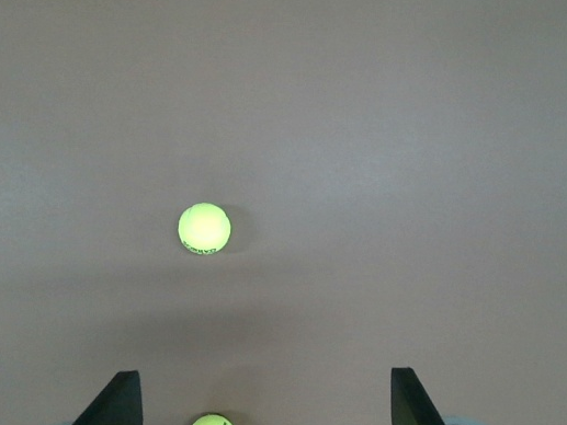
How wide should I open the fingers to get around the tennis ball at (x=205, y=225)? 6.5 centimeters
